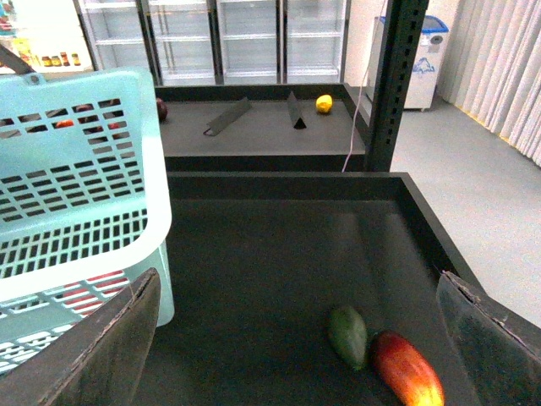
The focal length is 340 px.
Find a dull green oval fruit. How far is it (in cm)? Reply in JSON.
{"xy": [348, 336], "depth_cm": 48.2}
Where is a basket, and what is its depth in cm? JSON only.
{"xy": [84, 194], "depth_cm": 47.4}
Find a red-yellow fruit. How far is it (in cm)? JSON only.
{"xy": [407, 370], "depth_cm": 43.0}
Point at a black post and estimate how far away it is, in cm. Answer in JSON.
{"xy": [392, 77], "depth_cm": 71.7}
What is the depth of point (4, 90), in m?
0.366
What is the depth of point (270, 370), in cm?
48.3
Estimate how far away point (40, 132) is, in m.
0.403
